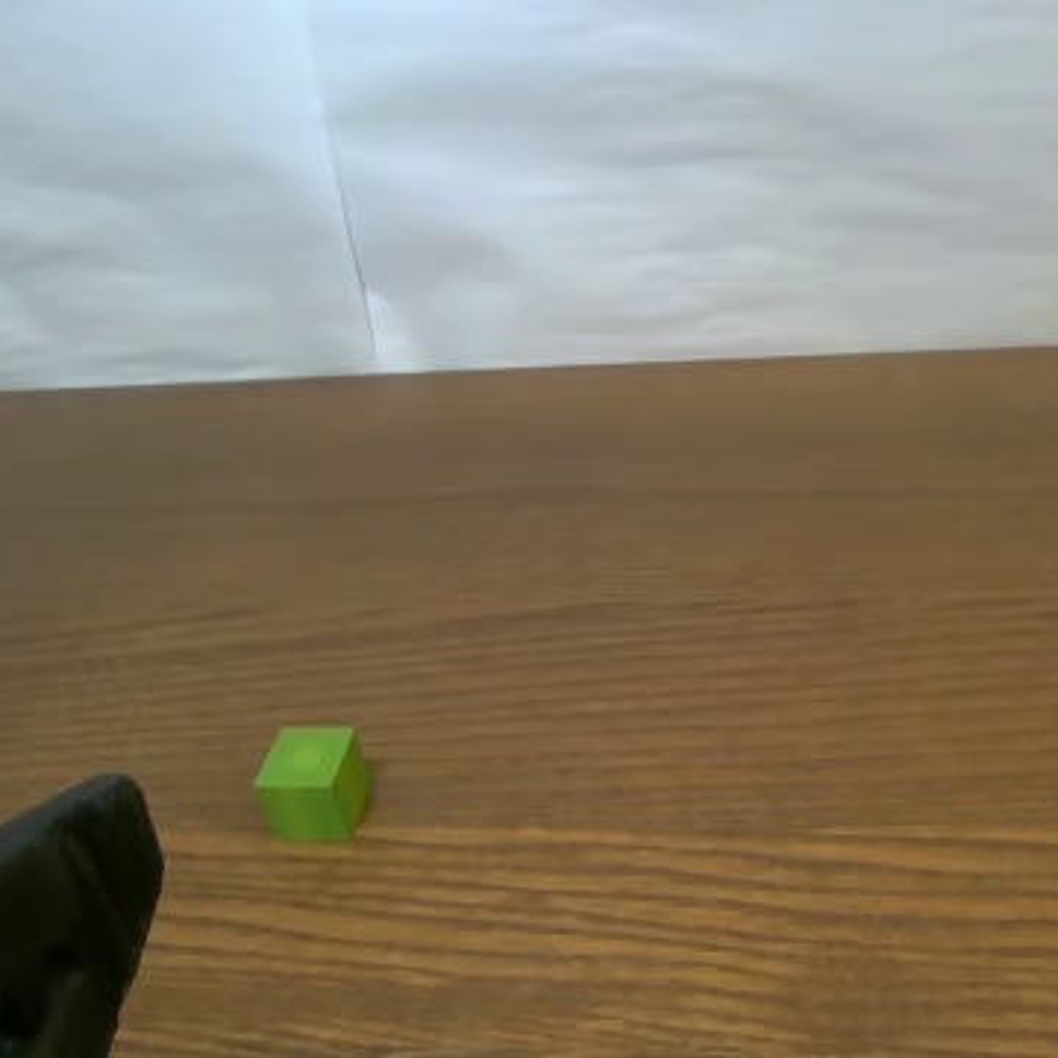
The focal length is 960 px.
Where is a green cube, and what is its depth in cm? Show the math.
Location: (312, 780)
Opposite edges: (257, 784), (368, 784)
Apparent span = 368 - 257 = 111 px
Real span ≈ 3.5 cm
Distance from the camera = focal length × real span / apparent span = 960 × 3.5 / 111 = 30.3 cm
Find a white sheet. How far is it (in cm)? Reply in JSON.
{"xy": [13, 201], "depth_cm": 61.2}
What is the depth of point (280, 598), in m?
0.439
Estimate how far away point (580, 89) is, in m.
0.547
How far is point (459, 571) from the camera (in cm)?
44.7
